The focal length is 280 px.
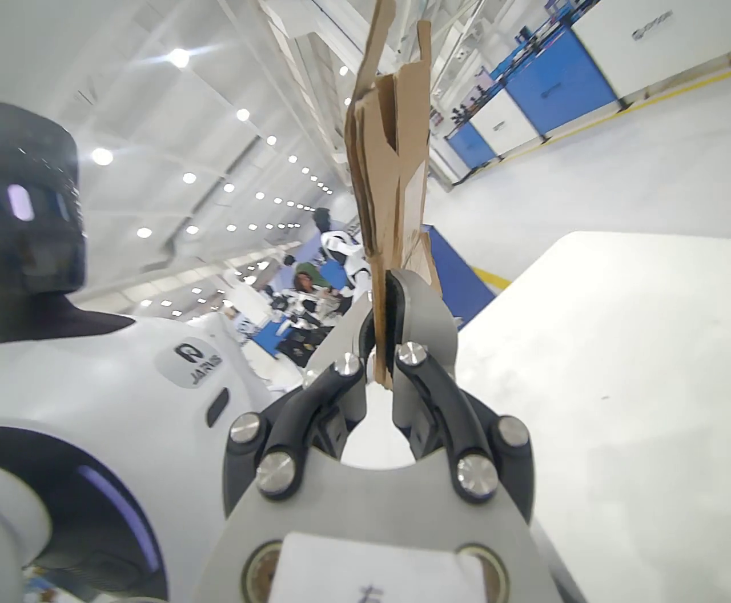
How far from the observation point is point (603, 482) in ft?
1.21

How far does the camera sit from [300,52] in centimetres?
469.6

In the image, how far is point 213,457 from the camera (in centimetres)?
29.8

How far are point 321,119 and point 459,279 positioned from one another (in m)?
5.92

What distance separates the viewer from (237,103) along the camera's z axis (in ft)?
15.28

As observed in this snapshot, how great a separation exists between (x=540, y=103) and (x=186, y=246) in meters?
7.30

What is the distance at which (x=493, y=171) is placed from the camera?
533.5 cm

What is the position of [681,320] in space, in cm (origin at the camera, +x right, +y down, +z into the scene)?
(51.9, 5.8, 44.6)

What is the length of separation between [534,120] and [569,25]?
1.51 metres

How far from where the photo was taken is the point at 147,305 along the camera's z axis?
534.9cm

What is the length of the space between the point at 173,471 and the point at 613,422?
59.3cm

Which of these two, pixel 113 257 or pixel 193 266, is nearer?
pixel 113 257

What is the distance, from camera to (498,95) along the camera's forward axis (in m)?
4.25

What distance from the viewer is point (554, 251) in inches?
34.13

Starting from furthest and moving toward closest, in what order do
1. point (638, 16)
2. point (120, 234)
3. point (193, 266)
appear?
point (193, 266) > point (120, 234) > point (638, 16)

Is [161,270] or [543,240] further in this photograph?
[161,270]

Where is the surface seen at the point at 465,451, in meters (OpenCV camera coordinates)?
(0.021, 0.038, 0.062)
